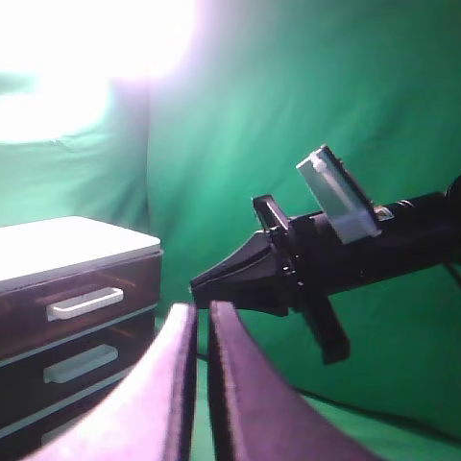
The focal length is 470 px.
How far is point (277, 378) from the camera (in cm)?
8.3
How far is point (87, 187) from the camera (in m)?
0.90
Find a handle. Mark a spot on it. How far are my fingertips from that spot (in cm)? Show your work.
Where the fingertips would meet: pixel (205, 339), depth ≈ 12.0 cm
Handle: pixel (72, 307), depth ≈ 59.0 cm
Ahead = object depth - fingertip depth = 59.0 - 12.0 = 47.0 cm
Right of the fingertips ≈ -15.7 cm
Down from the fingertips ≈ 8.4 cm
Total distance = sqrt(ahead^2 + right^2 + down^2) = sqrt(47.0^2 + (-15.7)^2 + 8.4^2) = 50.3 cm
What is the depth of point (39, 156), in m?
0.81
